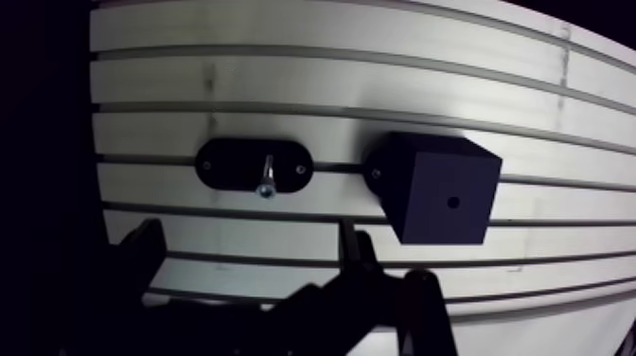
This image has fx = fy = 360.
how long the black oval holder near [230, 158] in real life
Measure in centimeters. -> 10.4
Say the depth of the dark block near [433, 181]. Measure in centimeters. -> 25.6
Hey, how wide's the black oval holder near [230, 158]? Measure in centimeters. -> 4.5
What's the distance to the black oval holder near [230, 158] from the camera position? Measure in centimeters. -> 30.6
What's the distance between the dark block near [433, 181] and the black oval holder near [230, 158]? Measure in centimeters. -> 16.8
